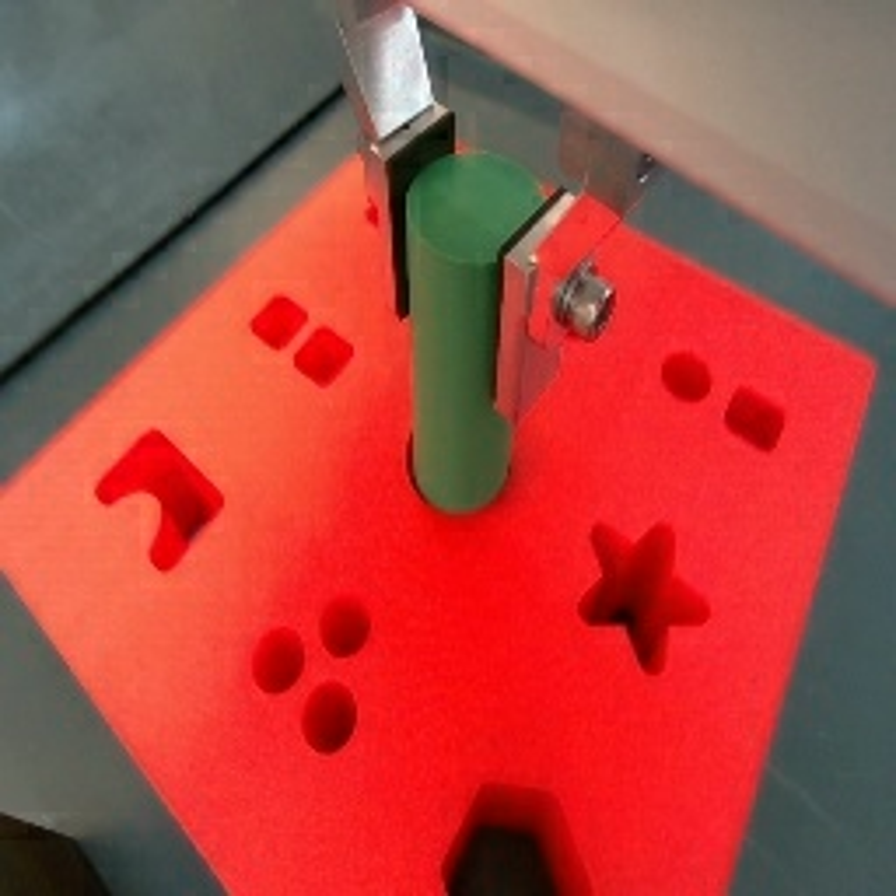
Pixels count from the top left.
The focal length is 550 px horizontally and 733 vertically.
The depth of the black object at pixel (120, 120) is 299 millimetres.
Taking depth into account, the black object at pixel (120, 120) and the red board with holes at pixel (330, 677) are 277 millimetres apart.
